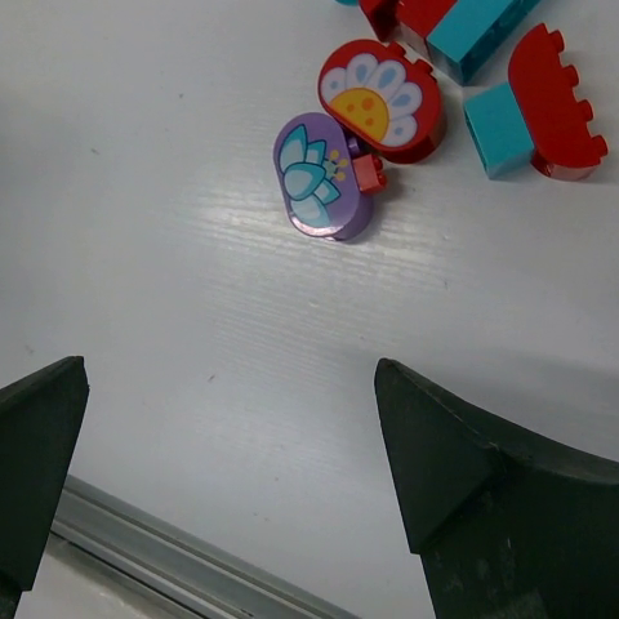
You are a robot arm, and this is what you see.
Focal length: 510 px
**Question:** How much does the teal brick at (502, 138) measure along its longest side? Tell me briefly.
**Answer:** Somewhere around 3.6 centimetres.

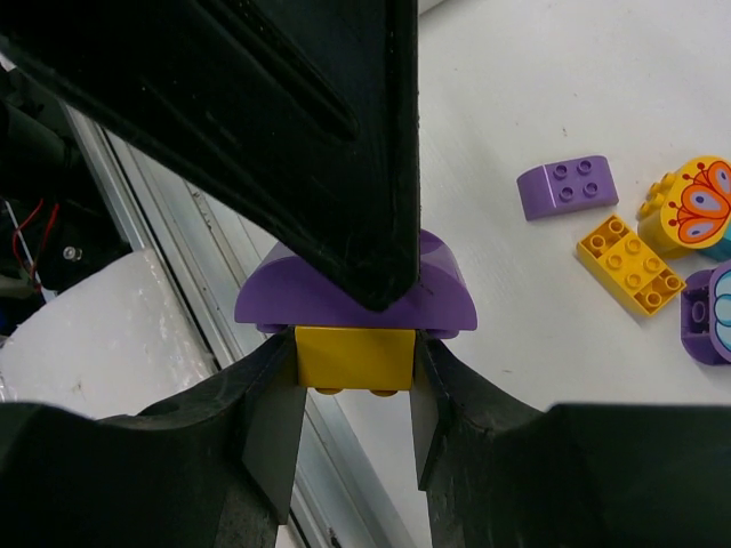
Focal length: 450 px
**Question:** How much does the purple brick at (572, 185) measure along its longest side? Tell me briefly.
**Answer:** Somewhere around 6.0 centimetres.

